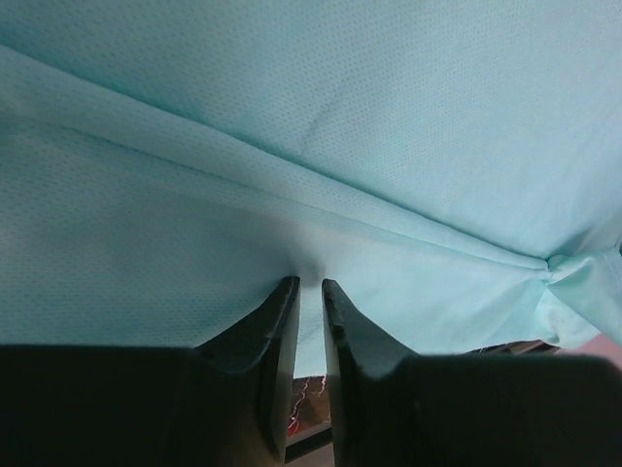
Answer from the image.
* **shallower of point (216, 280) and point (542, 307):** Point (216, 280)
* **point (169, 291) z distance from camera:** 11.6 centimeters
* **depth to point (17, 88):** 7.0 centimeters
* **camera range to point (524, 239):** 25.4 centimeters
* **point (461, 302) camera range:** 25.2 centimeters
* **straight-line distance point (216, 280) to point (169, 291):** 1.5 centimeters
* **distance between point (542, 307) and point (461, 302):** 16.4 centimeters
